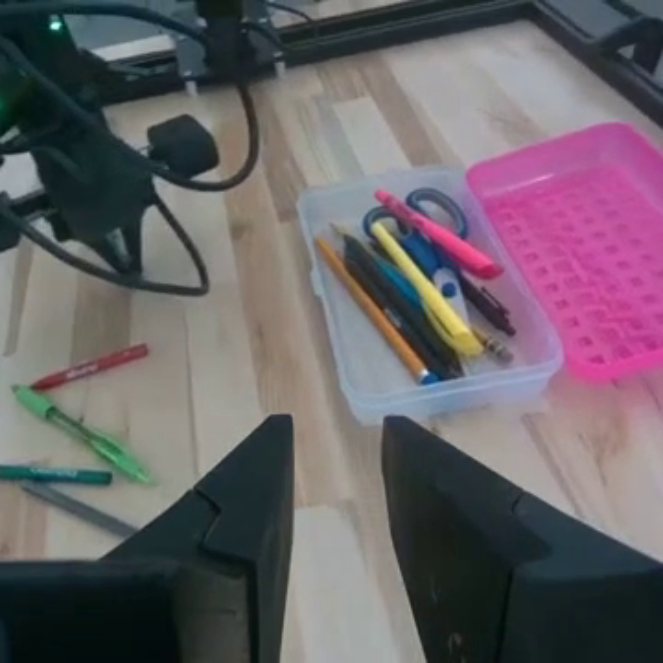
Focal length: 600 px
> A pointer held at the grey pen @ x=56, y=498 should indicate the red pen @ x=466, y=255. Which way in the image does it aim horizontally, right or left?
right
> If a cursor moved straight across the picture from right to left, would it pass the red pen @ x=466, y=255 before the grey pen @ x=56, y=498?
yes
